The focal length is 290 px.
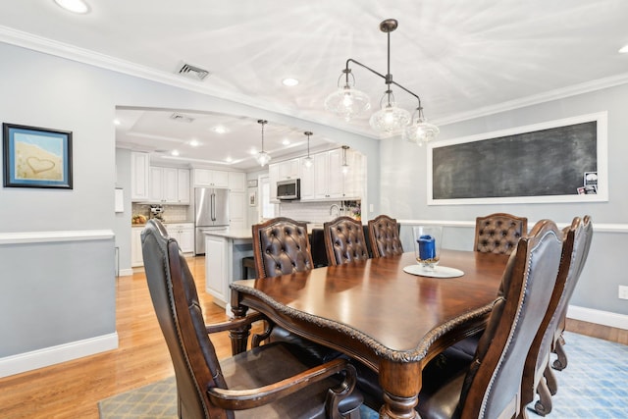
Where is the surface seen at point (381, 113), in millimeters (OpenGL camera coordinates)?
(459, 656, -2000)

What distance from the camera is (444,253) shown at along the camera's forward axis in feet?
8.71

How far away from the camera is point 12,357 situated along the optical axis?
2.08m

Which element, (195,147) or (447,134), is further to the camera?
(195,147)

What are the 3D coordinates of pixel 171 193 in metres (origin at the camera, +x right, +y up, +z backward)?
(-3.50, 0.39, -7.19)

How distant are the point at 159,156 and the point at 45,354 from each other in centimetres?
494

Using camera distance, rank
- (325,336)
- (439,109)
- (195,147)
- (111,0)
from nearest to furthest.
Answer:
1. (325,336)
2. (111,0)
3. (439,109)
4. (195,147)

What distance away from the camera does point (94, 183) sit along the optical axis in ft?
7.91

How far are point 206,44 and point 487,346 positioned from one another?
253cm

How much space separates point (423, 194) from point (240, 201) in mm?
5357

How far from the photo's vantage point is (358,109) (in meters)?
1.99

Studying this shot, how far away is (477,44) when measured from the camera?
7.32ft

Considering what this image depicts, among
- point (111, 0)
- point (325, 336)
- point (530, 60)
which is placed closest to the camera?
point (325, 336)

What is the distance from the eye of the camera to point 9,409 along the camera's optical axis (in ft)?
5.60

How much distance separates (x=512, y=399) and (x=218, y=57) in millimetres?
2796

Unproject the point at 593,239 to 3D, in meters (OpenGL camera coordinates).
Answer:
(2.85, -0.31, -2.99)

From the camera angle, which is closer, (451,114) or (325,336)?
(325,336)

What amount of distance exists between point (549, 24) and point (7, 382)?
14.5ft

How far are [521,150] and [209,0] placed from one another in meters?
3.50

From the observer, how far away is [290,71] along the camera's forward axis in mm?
2650

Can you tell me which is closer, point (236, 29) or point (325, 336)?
point (325, 336)

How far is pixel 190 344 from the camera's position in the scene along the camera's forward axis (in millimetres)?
725

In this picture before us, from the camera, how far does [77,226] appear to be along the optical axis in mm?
2340
